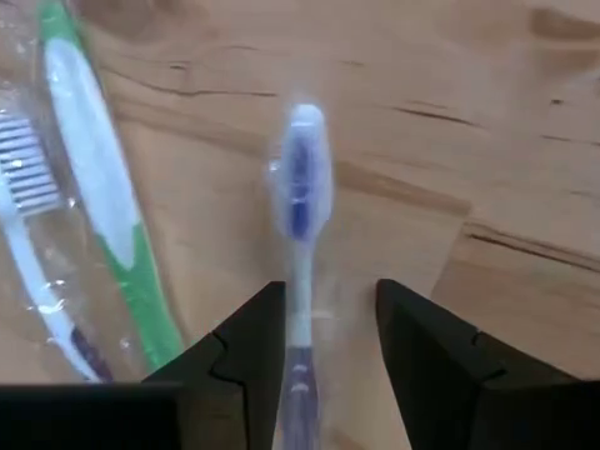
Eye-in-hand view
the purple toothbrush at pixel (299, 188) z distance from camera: 0.102m
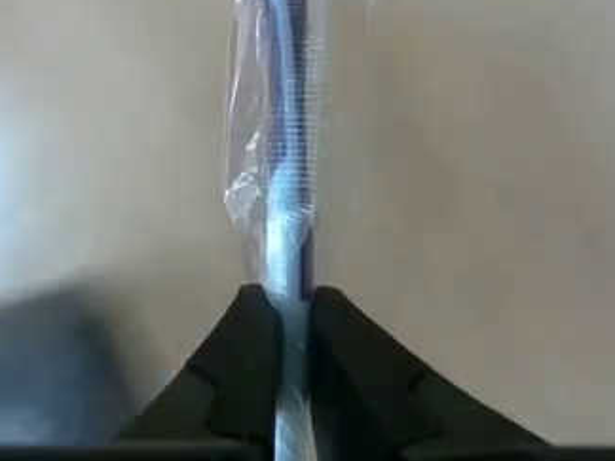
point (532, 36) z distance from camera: 0.160m
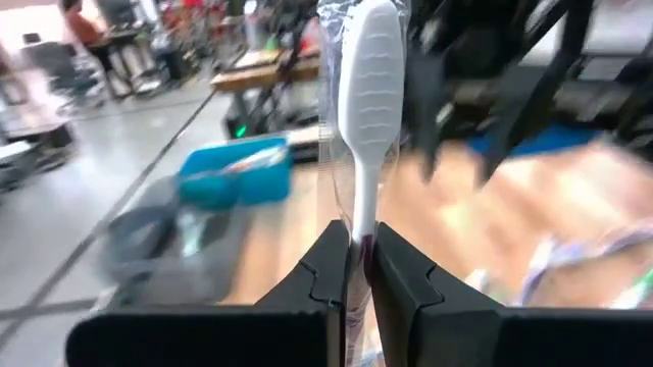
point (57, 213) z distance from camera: 2.547m
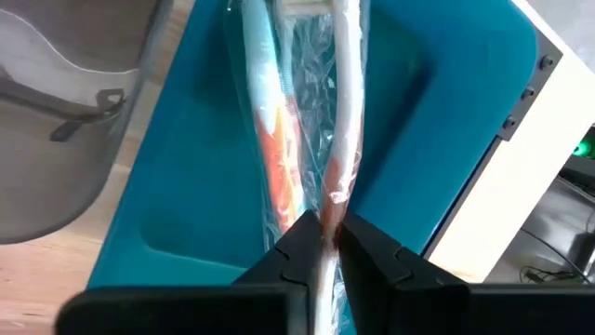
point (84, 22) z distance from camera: 0.120m
